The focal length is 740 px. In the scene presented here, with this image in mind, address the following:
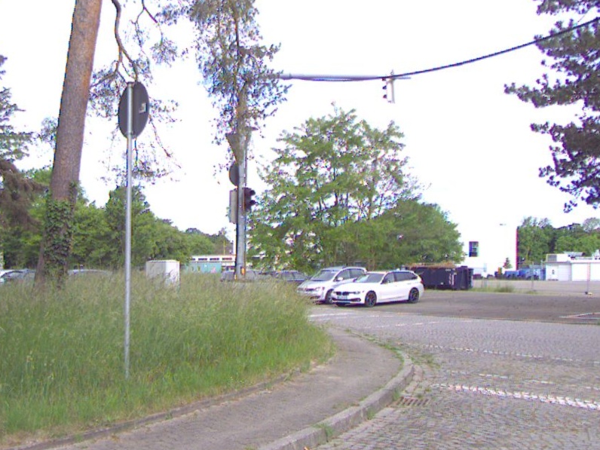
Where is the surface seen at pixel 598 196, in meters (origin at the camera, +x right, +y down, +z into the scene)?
(11.20, -1.00, 31.80)

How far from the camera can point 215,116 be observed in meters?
16.2

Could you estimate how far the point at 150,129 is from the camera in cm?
1598

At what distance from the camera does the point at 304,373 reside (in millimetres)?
10250

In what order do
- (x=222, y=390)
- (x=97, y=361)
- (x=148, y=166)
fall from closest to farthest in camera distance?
(x=97, y=361) < (x=222, y=390) < (x=148, y=166)

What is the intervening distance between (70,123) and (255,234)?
28132 mm

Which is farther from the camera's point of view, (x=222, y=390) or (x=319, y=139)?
(x=319, y=139)

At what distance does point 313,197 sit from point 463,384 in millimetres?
34417

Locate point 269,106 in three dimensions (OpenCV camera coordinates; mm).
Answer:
(-772, -2637, 17655)

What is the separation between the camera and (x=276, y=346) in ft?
35.2

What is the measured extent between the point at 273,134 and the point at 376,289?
627 inches

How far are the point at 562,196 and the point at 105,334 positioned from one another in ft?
87.2

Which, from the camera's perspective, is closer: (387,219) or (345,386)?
(345,386)

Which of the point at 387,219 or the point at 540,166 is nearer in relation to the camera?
the point at 540,166

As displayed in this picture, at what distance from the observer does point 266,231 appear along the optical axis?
42.0 metres

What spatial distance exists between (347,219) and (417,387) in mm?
32312

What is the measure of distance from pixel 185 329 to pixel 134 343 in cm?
134

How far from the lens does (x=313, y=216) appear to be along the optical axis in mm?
42398

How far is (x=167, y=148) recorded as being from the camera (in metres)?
16.0

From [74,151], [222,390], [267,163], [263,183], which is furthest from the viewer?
[267,163]

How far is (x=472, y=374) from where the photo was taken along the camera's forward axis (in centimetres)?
1155

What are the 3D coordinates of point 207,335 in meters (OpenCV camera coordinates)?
(-1.14, 1.31, 9.09)

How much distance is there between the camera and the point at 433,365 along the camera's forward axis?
1266 cm
